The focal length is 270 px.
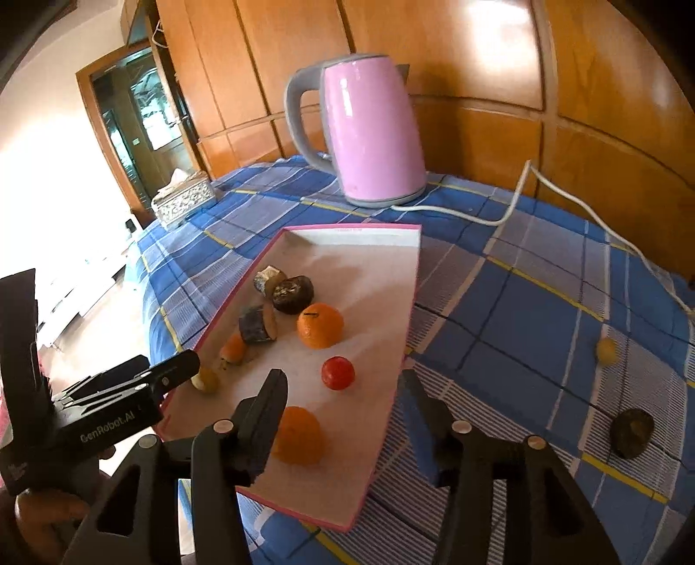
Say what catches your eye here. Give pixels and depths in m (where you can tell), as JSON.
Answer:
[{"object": "orange", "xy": [300, 437], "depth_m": 0.149}, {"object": "fruit", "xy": [632, 433]}, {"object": "tray", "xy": [404, 313]}]

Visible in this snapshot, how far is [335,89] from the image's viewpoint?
0.280m

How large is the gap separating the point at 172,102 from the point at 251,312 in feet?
6.802

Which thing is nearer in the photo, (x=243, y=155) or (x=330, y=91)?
(x=330, y=91)

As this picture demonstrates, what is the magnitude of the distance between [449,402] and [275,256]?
266mm

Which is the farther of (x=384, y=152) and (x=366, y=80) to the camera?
(x=384, y=152)

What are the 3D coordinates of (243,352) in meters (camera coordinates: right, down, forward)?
(-0.093, 0.046, 0.238)

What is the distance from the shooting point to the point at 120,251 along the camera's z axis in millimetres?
1717

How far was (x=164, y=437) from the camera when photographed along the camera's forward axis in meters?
0.174

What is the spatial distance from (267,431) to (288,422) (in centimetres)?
7.9

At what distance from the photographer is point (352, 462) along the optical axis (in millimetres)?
161

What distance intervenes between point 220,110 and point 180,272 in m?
0.872

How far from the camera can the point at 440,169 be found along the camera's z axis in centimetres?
46.0

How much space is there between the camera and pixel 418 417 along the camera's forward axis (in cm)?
8.4

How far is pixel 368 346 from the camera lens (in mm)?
225

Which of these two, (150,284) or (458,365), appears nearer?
(458,365)

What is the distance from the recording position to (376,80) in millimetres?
260

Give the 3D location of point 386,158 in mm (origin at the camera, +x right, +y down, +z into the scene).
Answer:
(64, -205, 336)
